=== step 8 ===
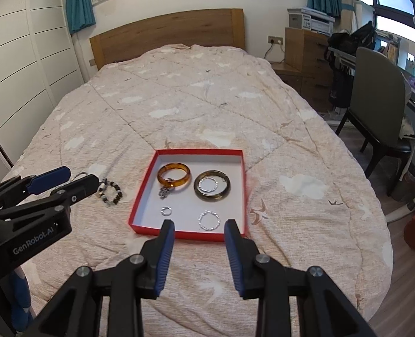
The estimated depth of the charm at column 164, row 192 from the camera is 0.372 metres.
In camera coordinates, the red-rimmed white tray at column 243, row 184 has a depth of 0.348 metres.
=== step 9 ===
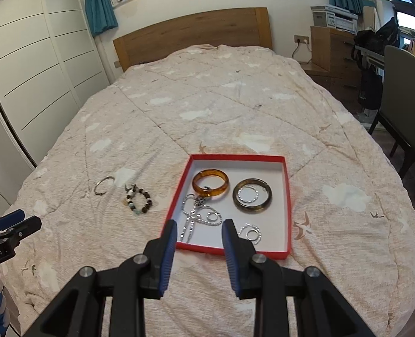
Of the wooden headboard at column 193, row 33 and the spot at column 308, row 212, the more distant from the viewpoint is the wooden headboard at column 193, row 33.
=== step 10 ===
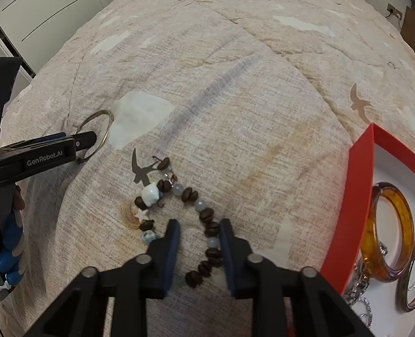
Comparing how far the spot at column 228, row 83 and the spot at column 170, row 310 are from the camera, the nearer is the spot at column 170, row 310.
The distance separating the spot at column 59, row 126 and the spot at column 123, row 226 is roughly 0.176 metres.
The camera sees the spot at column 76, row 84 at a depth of 0.212 metres.
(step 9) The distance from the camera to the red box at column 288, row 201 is 0.287 metres.
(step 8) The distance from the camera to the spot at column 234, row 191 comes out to 0.371 metres.
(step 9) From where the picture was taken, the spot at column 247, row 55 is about 1.090 metres away.
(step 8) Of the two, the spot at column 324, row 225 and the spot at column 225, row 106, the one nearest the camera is the spot at column 324, row 225.
